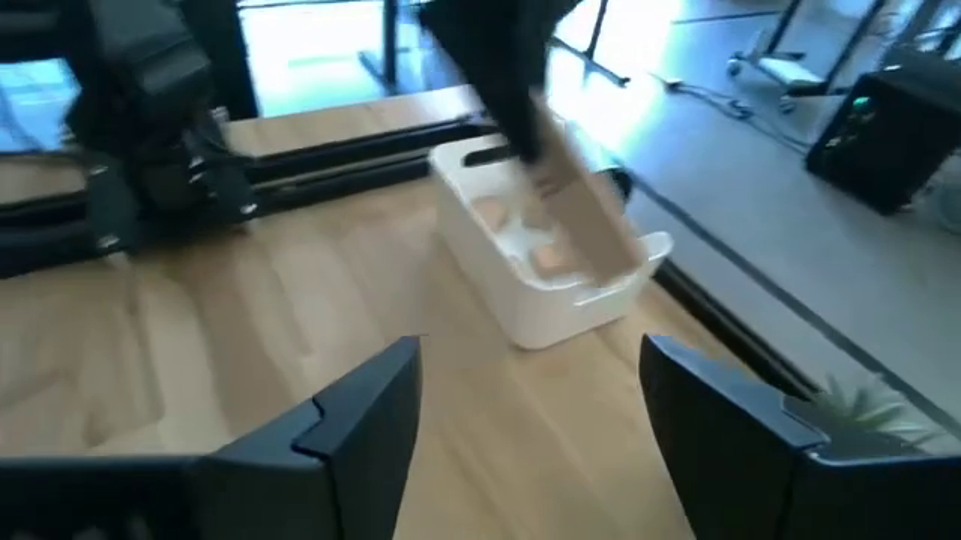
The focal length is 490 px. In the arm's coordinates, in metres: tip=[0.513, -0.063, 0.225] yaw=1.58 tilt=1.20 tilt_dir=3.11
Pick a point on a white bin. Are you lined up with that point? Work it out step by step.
White bin: at (545, 309)
Going straight down, the gripper lands: below the image
Error right in the image ≈ 0.046 m
Error up in the image ≈ 0.176 m
Image right, in the arm's axes = (cos(yaw), sin(yaw)) = (cos(1.58), sin(1.58)) = (-0.009, 1.000)
Image up, in the arm's axes = (-sin(yaw), cos(yaw)) = (-1.000, -0.009)
Move = error right × image right + error up × image up = 0.046 × (-0.009, 1.000) + 0.176 × (-1.000, -0.009) = (-0.176, 0.044) m
Goal = tip + move = (0.513, -0.063) + (-0.176, 0.044) = (0.337, -0.019) m
Length of the move = √((-0.176)² + 0.044²) = 0.181 m
Lined up (within 0.02 m)? 0.181 ≥ 0.02, so no
